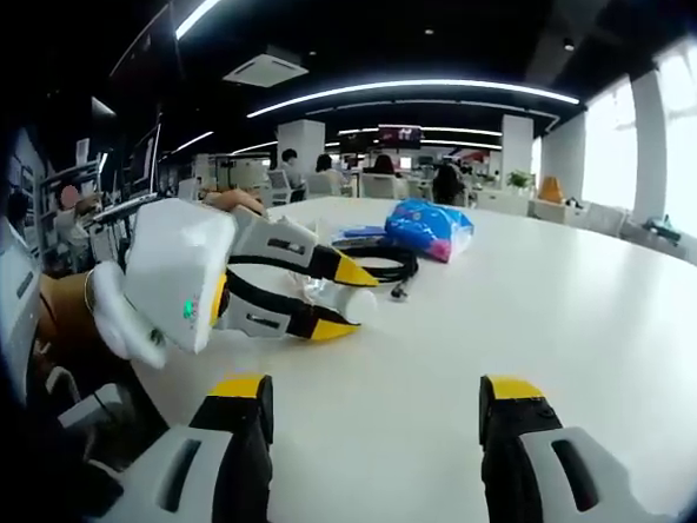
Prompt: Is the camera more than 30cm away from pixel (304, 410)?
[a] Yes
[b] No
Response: [b]

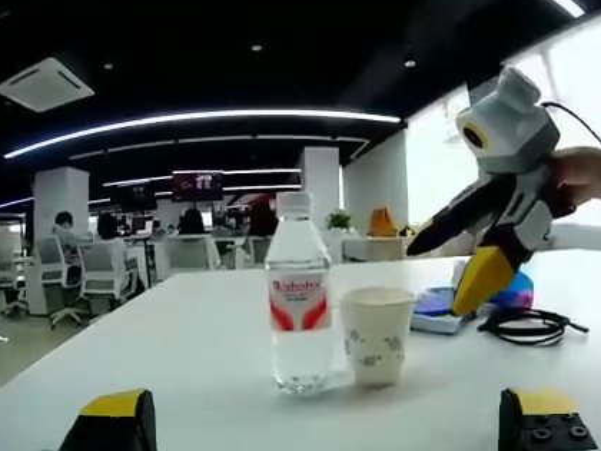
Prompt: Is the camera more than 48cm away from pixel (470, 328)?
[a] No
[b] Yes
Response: [a]

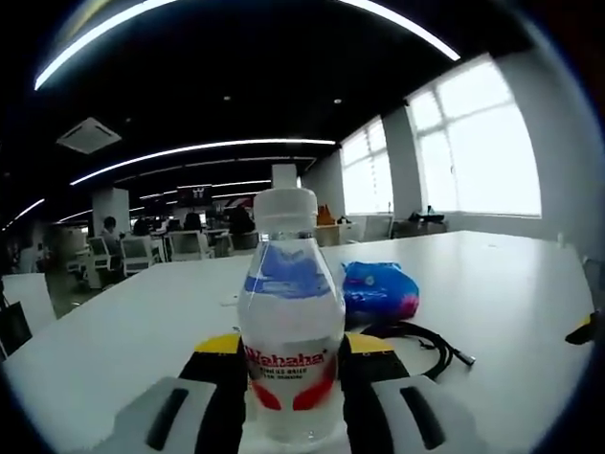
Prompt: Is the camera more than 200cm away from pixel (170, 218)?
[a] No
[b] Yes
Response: [b]

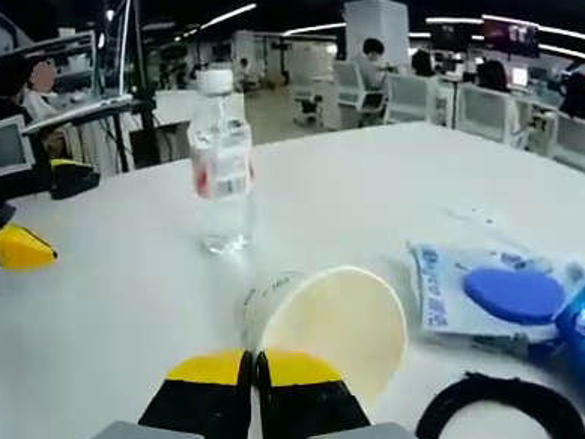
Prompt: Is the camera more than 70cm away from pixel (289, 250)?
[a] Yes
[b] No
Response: [b]

